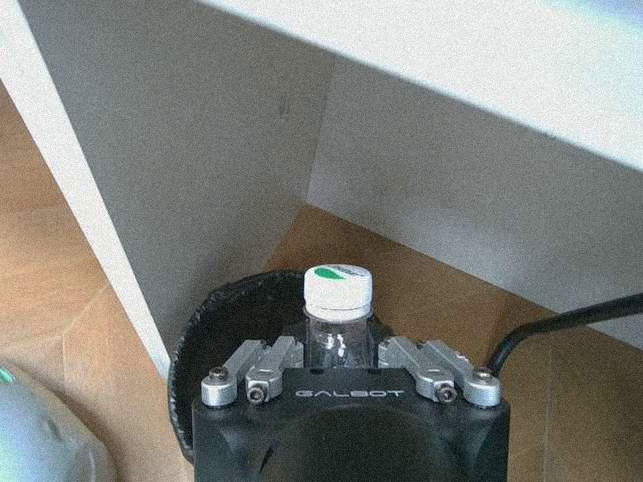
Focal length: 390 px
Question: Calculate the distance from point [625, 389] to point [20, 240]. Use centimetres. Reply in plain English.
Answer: Taking depth into account, point [625, 389] and point [20, 240] are 118.9 centimeters apart.

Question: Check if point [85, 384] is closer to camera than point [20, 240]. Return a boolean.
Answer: True

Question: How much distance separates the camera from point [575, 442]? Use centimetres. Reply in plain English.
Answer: Judging by eye, point [575, 442] is 66.8 centimeters from the camera.

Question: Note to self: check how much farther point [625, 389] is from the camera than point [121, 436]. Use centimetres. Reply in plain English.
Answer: With point [121, 436] set to zero depth, point [625, 389] sits at 15.0 centimeters.

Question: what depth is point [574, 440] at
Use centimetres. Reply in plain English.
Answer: Along the camera's viewing axis, point [574, 440] is 67.0 centimeters out.

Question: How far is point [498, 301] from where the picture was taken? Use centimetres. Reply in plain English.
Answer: Relative to the camera, point [498, 301] sits at a depth of 80.2 centimeters.

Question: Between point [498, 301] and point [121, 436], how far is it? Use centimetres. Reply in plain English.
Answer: The estimated distance from point [498, 301] to point [121, 436] is 72.1 centimeters.

